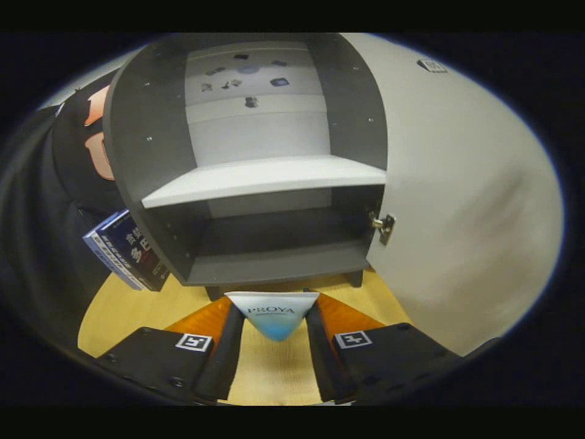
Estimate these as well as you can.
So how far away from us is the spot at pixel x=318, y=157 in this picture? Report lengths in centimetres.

45.3 centimetres

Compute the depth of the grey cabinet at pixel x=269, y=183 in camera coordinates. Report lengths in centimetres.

25.7 centimetres

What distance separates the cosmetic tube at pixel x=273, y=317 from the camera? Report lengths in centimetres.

11.8 centimetres

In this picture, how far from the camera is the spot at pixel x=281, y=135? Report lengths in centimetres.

46.8 centimetres

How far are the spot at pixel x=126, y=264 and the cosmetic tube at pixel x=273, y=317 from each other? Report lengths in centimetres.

45.3 centimetres

